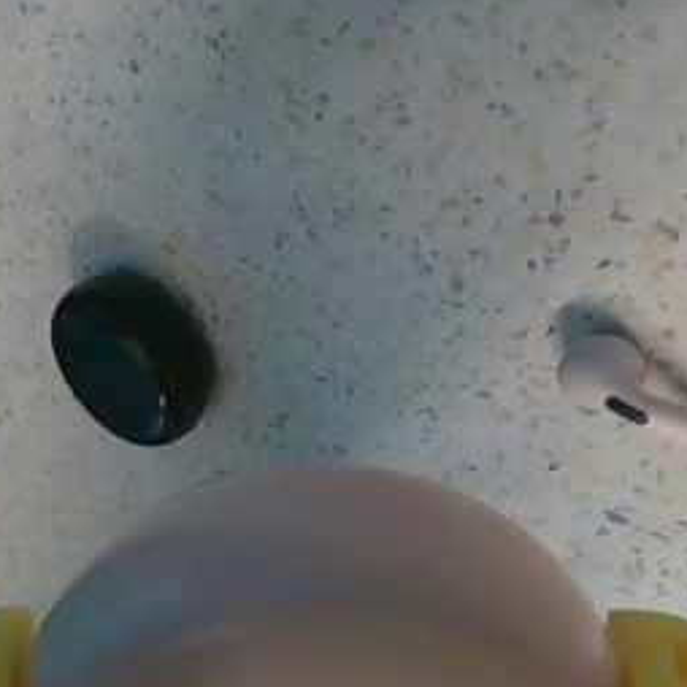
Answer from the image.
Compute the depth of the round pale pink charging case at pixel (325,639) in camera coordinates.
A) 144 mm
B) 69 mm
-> B)
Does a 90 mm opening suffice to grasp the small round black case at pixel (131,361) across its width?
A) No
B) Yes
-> B)
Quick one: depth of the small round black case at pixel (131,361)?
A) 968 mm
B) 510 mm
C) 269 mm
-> C)
